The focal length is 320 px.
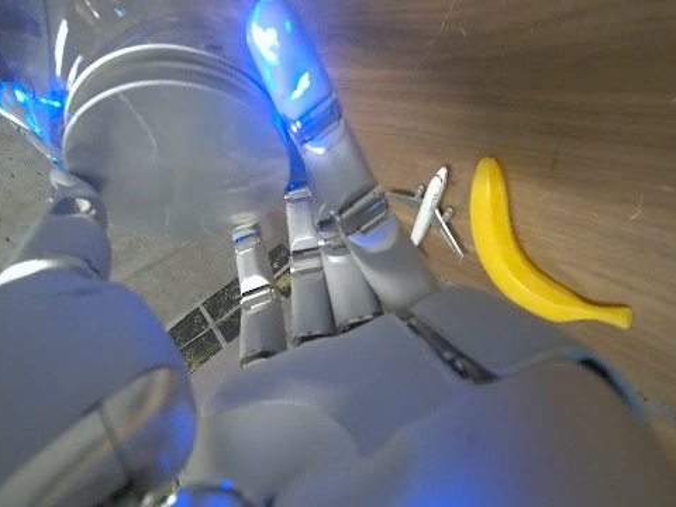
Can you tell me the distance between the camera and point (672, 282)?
0.261m

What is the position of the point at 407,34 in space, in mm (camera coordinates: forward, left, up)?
(319, -65, 194)

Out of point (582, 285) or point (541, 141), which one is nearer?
point (541, 141)

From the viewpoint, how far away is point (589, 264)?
300 mm

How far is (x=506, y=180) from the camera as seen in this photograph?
1.046 ft

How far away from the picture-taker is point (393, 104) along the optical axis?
1.239 ft

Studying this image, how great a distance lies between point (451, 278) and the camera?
44.8cm

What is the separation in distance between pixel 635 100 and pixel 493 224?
12.1 cm

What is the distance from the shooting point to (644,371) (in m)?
0.310

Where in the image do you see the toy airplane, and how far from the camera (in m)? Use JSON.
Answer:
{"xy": [433, 211], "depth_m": 0.389}

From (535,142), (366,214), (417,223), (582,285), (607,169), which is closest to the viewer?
(366,214)

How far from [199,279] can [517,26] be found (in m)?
0.923

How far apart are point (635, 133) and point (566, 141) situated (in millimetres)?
38

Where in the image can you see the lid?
(172, 134)

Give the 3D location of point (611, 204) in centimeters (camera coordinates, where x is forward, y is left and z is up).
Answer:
(26.4, -20.1, 3.3)

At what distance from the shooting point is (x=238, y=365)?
0.750 metres

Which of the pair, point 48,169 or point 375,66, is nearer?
point 375,66

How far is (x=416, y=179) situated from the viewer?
16.10 inches
